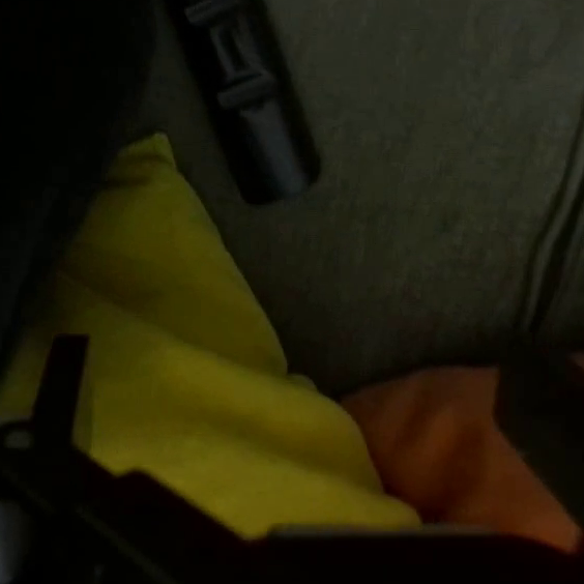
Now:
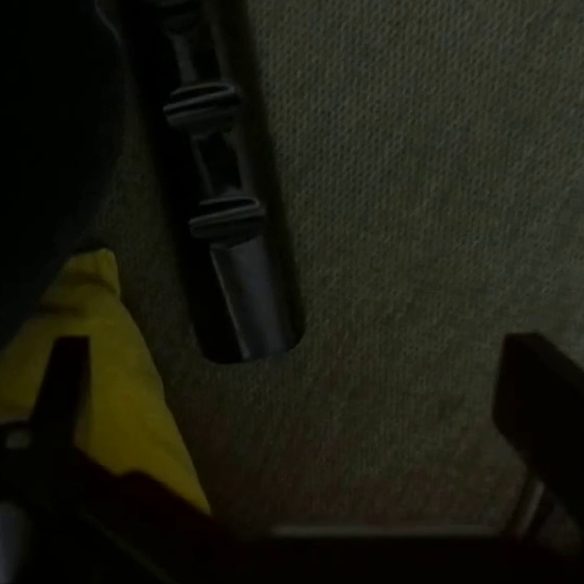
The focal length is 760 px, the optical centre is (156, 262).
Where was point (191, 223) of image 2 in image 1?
[219, 96]
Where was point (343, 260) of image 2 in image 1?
[344, 112]
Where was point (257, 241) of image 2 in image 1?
[272, 104]
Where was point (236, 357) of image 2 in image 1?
[271, 202]
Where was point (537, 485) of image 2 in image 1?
[534, 275]
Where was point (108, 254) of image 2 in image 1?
[161, 136]
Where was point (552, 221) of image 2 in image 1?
[509, 52]
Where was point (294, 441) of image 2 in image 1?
[329, 265]
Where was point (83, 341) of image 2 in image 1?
on the gripper
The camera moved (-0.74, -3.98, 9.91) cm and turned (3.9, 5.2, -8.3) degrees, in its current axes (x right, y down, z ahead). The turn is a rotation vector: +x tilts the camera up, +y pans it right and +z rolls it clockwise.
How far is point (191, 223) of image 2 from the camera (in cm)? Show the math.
Match in image 1: (219, 96)
Lens distortion: small
Without the rotation = (219, 96) rotated by (-3.9, -5.2, 8.3) degrees = (169, 156)
Shift in y = 156 − 223 = -67 px
Pixels from centre = 156 − 262 = -106 px
Depth = (focal length × move down − pixels from centre × move ahead) ÷ shift = (760 × (-3.98) − (-106) × 9.91) ÷ (-67) = (-3024.8 − (-1050.46)) ÷ (-67) = -1974.34 ÷ (-67) = 29.5 cm
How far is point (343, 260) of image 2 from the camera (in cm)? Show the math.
Match in image 1: (344, 112)
Lens distortion: small
Without the rotation = (344, 112) rotated by (-3.9, -5.2, 8.3) degrees = (286, 190)
Shift in y = 190 − 260 = -70 px
Pixels from centre = 190 − 262 = -72 px
Depth = (focal length × move down − pixels from centre × move ahead) ÷ shift = (760 × (-3.98) − (-72) × 9.91) ÷ (-70) = (-3024.8 − (-713.52)) ÷ (-70) = -2311.28 ÷ (-70) = 33.0 cm
